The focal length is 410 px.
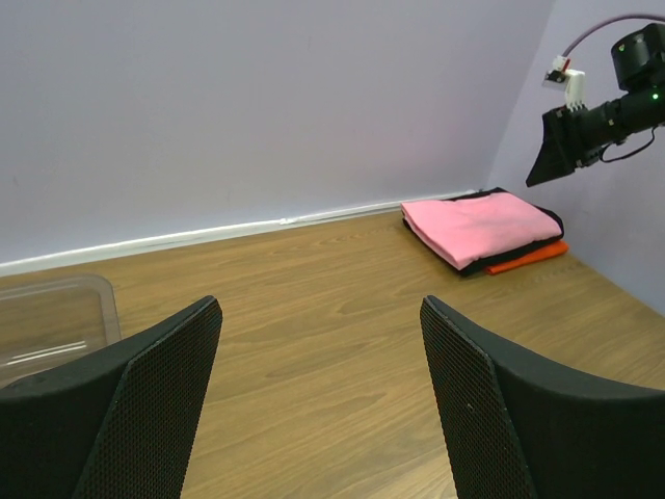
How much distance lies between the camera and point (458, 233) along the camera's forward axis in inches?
29.87

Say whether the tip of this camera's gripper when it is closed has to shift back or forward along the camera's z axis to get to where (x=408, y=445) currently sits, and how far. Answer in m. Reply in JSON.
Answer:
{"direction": "forward", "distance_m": 0.313}

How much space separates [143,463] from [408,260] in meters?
0.69

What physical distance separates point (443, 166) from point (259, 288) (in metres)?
0.56

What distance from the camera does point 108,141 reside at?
597mm

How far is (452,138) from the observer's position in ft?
3.04

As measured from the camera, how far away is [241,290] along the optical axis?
24.84 inches

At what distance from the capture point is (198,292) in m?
0.61

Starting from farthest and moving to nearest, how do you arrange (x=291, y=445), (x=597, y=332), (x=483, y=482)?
1. (x=597, y=332)
2. (x=291, y=445)
3. (x=483, y=482)

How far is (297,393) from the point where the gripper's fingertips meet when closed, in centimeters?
38.1

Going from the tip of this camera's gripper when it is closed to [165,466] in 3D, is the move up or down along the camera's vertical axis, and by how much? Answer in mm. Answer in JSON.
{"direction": "down", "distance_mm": 37}

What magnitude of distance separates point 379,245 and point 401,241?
0.05 m

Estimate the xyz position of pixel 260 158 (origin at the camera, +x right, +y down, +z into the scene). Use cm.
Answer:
(-13.5, -17.4, 72.8)

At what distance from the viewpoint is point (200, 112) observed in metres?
0.64

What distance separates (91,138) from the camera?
0.58 meters

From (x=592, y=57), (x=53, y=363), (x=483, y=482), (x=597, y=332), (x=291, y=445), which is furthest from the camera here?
(x=592, y=57)

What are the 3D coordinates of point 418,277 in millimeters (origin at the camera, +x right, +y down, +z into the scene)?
(146, 38, 718)

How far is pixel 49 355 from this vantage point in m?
0.49

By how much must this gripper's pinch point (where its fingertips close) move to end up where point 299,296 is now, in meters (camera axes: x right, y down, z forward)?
(-0.050, 0.048, 0.486)

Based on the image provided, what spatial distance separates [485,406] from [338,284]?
58.9 centimetres

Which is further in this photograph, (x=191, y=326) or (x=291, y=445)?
(x=291, y=445)

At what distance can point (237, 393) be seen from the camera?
0.49 metres

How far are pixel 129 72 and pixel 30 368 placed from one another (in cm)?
40.4

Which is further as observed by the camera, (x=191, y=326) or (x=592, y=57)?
(x=592, y=57)

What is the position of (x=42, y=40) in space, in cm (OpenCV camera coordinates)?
(-36.4, -26.7, 49.9)

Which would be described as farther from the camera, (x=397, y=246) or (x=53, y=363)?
(x=397, y=246)
